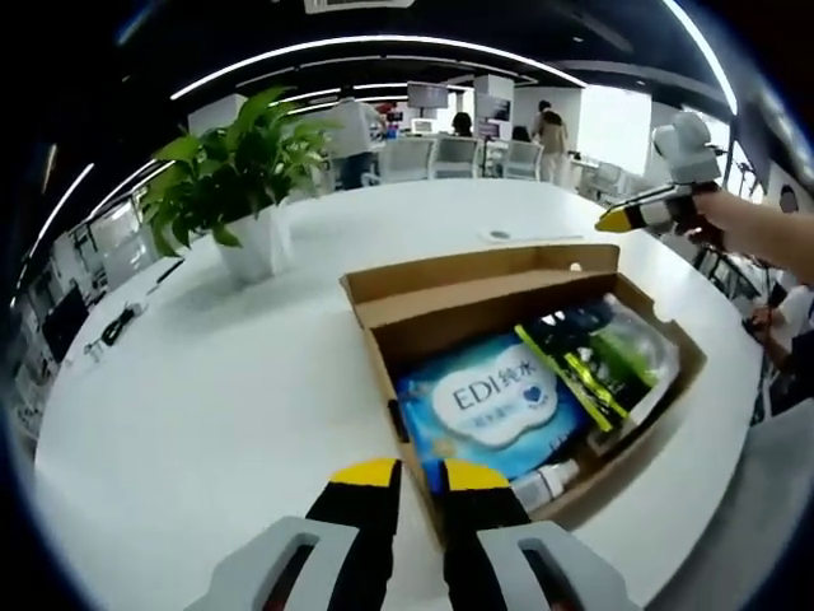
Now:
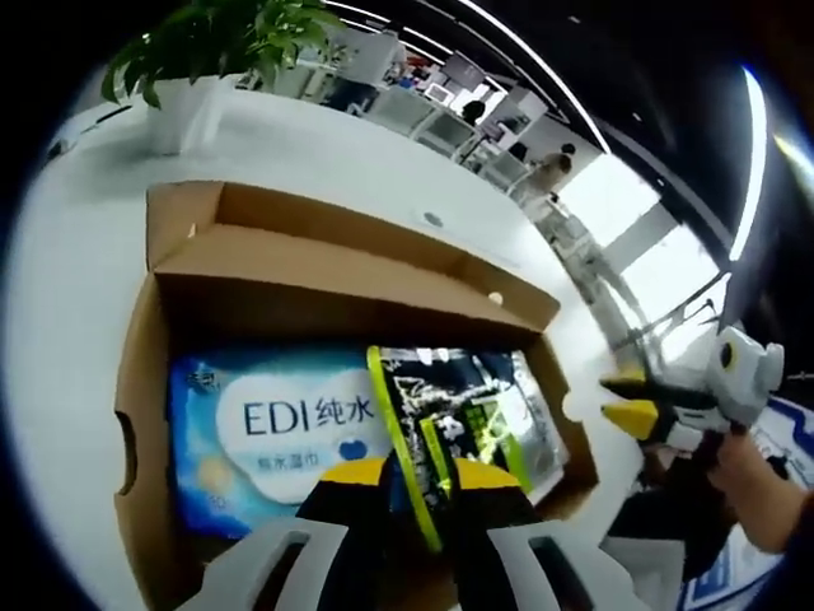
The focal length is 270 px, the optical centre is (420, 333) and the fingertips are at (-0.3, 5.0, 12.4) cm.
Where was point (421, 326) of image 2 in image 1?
[538, 302]
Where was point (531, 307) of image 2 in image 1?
[600, 260]
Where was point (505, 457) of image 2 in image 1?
[629, 360]
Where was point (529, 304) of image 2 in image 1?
[598, 259]
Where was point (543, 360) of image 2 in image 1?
[627, 291]
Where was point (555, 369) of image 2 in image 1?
[637, 293]
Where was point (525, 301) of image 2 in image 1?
[594, 258]
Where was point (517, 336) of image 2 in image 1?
[601, 283]
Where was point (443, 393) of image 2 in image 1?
[571, 337]
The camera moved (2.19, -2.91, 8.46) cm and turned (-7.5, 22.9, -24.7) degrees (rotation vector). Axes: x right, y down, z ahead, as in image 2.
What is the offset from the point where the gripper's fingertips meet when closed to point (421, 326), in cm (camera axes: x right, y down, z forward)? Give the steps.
Match in image 1: (538, 302)
Lens distortion: too large to triangulate
Estimated depth ~ 17.3 cm
Right of the camera = (x - centre x) * depth / focal length = (421 - 420) * 17.3 / 270 = 0.1 cm
Down from the camera = (y - centre y) * depth / focal length = (326 - 333) * 17.3 / 270 = -0.4 cm
Offset = (right, down, depth) - fingertips = (0.1, -0.4, 17.3) - (-0.3, 5.0, 12.4) = (0.4, -5.4, 4.9) cm
If I closed now, would that point be between the fingertips? no
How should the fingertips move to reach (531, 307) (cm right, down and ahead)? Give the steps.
Match in image 1: (600, 260)
Lens distortion: too large to triangulate
Estimated depth ~ 26.4 cm
Right of the camera ~ 11.5 cm
Down from the camera ~ -2.7 cm
Offset = (right, down, depth) - fingertips = (11.5, -2.7, 26.4) - (-0.3, 5.0, 12.4) = (11.8, -7.7, 14.0) cm
If I closed now, would that point be between the fingertips? no
